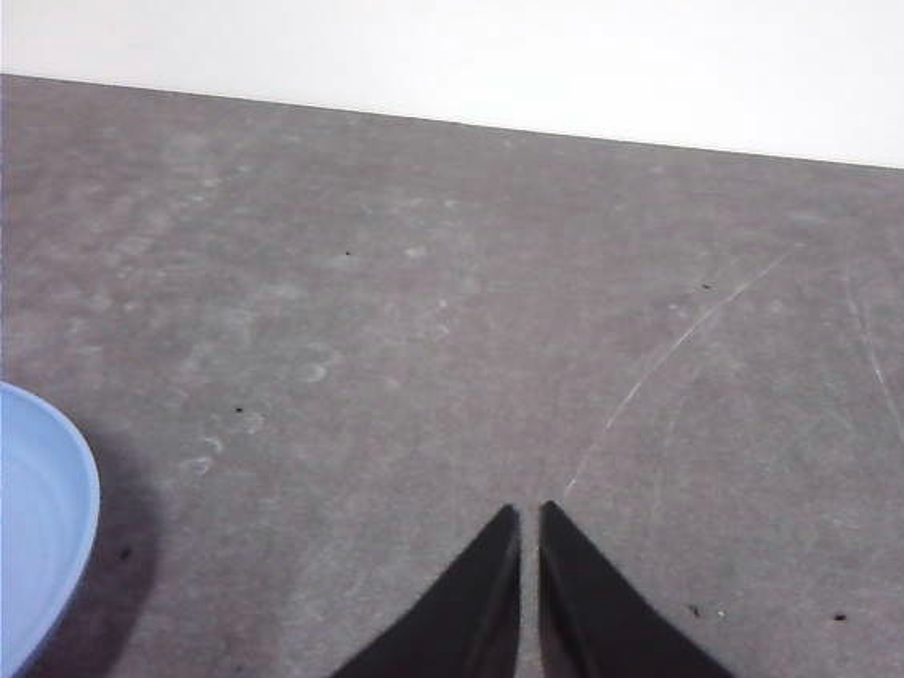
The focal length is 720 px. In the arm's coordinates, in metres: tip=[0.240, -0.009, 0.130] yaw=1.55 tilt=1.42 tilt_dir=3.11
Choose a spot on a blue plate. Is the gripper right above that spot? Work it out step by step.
Blue plate: at (36, 526)
Spot straight below the gripper: below the picture
Error right in the picture ≈ -0.165 m
Error up in the picture ≈ 0.099 m
Picture right, in the arm's axes = (cos(yaw), sin(yaw)) = (cos(1.55), sin(1.55)) = (0.021, 1.000)
Picture up, in the arm's axes = (-sin(yaw), cos(yaw)) = (-1.000, 0.021)
Move = error right × picture right + error up × picture up = -0.165 × (0.021, 1.000) + 0.099 × (-1.000, 0.021) = (-0.102, -0.163) m
Target = tip + move = (0.240, -0.009) + (-0.102, -0.163) = (0.138, -0.172) m
Length of the move = √((-0.102)² + (-0.163)²) = 0.192 m
Lined up (within 0.02 m)? 0.192 ≥ 0.02, so no
